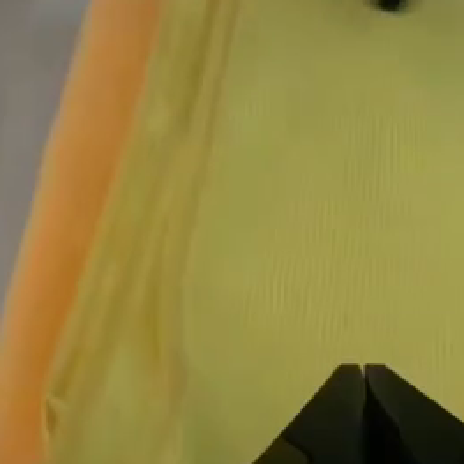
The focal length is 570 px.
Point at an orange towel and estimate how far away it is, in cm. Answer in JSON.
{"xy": [120, 25], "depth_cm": 21.3}
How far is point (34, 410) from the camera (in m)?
0.162
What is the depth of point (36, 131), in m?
0.196
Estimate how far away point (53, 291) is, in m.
0.175
